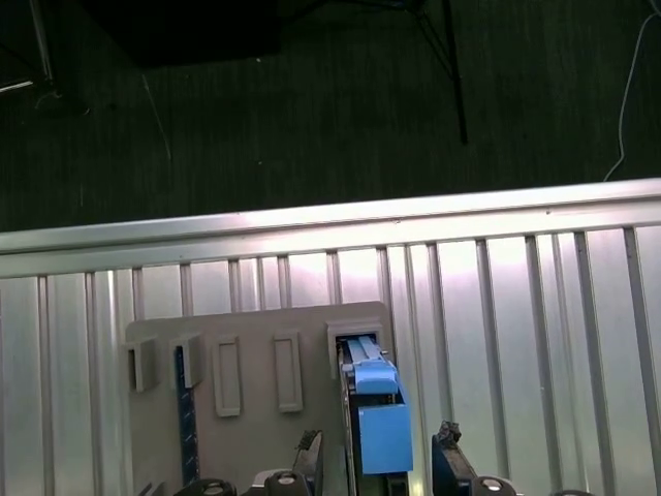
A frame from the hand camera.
What is the distance between the camera and pixel [250, 70], in cm?

110.7 centimetres

What's the z-distance of pixel [264, 330] from the camera, in cm?

31.0 centimetres

Using depth, how far is pixel [264, 330] from pixel [79, 54], in cm?

118.8 centimetres

